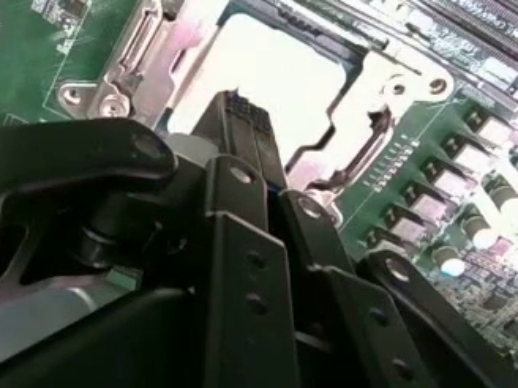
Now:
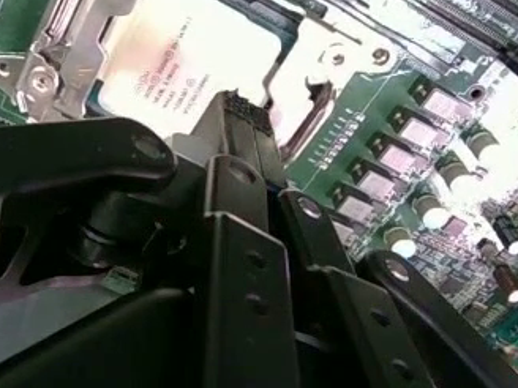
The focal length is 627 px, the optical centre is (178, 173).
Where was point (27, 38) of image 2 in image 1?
[99, 67]
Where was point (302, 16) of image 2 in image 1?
[366, 49]
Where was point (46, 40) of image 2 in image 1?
[120, 70]
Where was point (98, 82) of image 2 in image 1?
[168, 110]
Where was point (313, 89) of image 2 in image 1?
[373, 117]
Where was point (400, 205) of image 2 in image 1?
[449, 226]
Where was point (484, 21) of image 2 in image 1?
out of view
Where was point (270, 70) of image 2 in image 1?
[334, 99]
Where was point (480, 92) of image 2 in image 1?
out of view
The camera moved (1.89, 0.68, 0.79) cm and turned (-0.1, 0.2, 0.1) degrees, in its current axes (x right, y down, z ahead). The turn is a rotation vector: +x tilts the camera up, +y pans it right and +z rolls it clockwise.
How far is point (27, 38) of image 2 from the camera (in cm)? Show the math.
Same point in image 1: (99, 67)
Lens distortion: small
Without the rotation = (99, 67) rotated by (0.1, -0.2, -0.1) degrees = (97, 66)
Shift in x = 97 - 27 = 70 px
Pixels from centre = 97 - 178 = -81 px
Depth = (focal length × move right - pixels from centre × move ahead) / shift = (627 × 1.89 - (-81) × 0.79) / 70 = (1185.03 - (-63.99)) / 70 = 1249.02 / 70 = 17.8 cm
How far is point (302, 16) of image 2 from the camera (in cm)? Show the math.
Same point in image 1: (366, 49)
Lens distortion: small
Without the rotation = (366, 49) rotated by (0.1, -0.2, -0.1) degrees = (363, 48)
Shift in x = 363 - 302 = 61 px
Pixels from centre = 363 - 178 = 185 px
Depth = (focal length × move right - pixels from centre × move ahead) / shift = (627 × 1.89 - 185 × 0.79) / 61 = (1185.03 - 146.15) / 61 = 1038.88 / 61 = 17.0 cm
